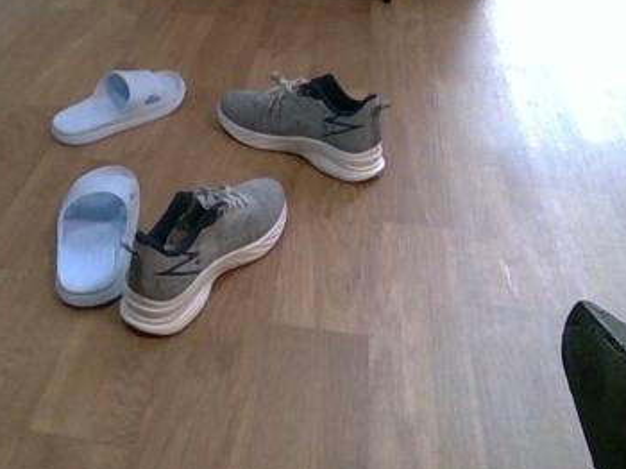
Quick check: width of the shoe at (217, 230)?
8.8 centimeters
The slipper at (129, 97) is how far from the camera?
107.7 centimeters
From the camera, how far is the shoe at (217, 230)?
76.3 centimeters
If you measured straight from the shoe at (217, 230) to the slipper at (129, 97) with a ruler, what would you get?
37.9 centimeters
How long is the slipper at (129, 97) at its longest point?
21.4 centimeters
